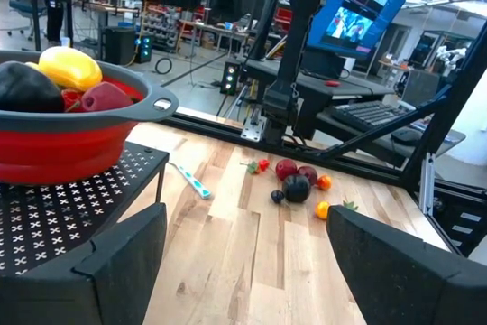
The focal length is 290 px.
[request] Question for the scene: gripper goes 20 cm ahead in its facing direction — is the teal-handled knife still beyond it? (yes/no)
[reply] Yes
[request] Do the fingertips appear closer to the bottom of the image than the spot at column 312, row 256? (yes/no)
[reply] No
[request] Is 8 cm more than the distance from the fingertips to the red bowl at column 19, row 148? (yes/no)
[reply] No
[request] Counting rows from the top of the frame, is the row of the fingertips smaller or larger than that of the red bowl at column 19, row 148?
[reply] Larger
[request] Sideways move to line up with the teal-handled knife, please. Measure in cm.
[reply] Left: 4.4 cm
